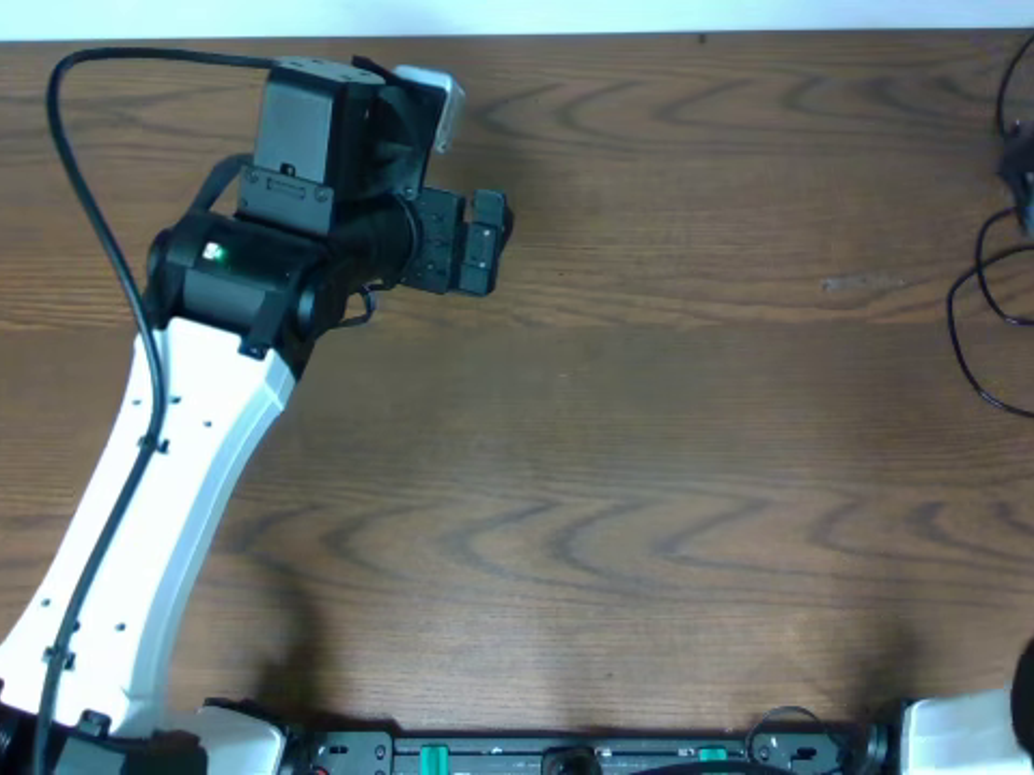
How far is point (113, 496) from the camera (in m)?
0.422
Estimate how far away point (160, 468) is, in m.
0.425
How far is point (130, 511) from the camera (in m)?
0.420
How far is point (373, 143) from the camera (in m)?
0.517
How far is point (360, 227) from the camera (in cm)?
54.8
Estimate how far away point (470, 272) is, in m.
0.625
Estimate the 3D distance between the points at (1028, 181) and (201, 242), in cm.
42.0
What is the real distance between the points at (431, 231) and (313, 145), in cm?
13.5
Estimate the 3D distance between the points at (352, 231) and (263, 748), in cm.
35.7
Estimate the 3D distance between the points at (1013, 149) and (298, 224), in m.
0.383
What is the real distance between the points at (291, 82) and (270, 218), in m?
0.068
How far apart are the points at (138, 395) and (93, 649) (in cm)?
11.0
